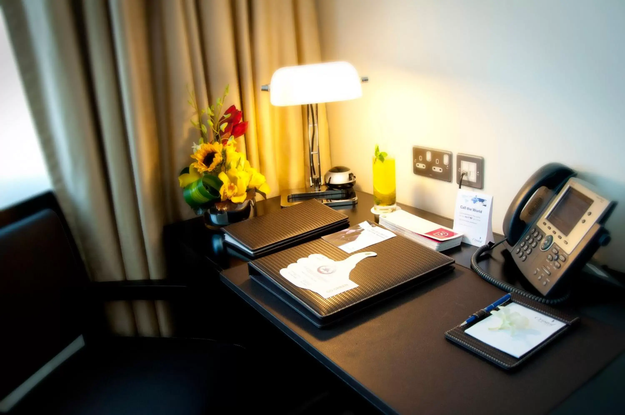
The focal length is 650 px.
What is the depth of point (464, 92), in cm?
147.6
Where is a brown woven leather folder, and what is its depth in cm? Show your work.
Location: (368, 275)
Edge pixels: (254, 279), (452, 262)
Apparent size = sqrt((452 - 254)^2 + (279 - 262)^2) = 199 px
Physical size: about 39.3 cm
Depth = focal length * physical size / apparent size = 650 * 39.3 / 199 = 128.4 cm
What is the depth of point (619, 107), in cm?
121.8
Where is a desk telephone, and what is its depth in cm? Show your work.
Location: (551, 230)
Edge pixels: (517, 292), (580, 179)
Apparent size = sqrt((580 - 517)^2 + (292 - 179)^2) = 129 px
Physical size: about 24.3 cm
Depth = focal length * physical size / apparent size = 650 * 24.3 / 129 = 122.4 cm
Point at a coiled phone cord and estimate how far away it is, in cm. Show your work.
Location: (505, 284)
Edge pixels: (470, 258), (559, 303)
Apparent size = sqrt((559 - 470)^2 + (303 - 258)^2) = 100 px
Physical size: about 19.3 cm
Depth = focal length * physical size / apparent size = 650 * 19.3 / 100 = 125.5 cm
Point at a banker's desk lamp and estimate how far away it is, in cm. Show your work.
Location: (312, 95)
Edge pixels: (312, 64), (325, 203)
Apparent size = sqrt((325 - 312)^2 + (203 - 64)^2) = 140 px
Physical size: about 33.6 cm
Depth = focal length * physical size / apparent size = 650 * 33.6 / 140 = 156.0 cm
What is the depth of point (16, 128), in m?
1.531
